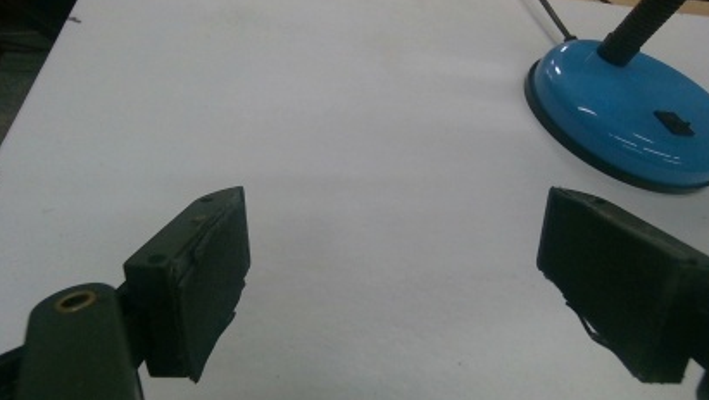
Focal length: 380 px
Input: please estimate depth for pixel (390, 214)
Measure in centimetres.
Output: Depth: 18.3 cm.
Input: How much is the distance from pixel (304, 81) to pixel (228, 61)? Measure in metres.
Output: 0.049 m
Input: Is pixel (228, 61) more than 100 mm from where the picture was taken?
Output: yes
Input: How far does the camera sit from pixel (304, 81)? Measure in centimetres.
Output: Pixel (304, 81) sits about 23.3 cm away.
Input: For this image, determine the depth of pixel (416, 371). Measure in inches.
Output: It's 5.5 in away.
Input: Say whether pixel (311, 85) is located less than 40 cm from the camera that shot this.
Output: yes
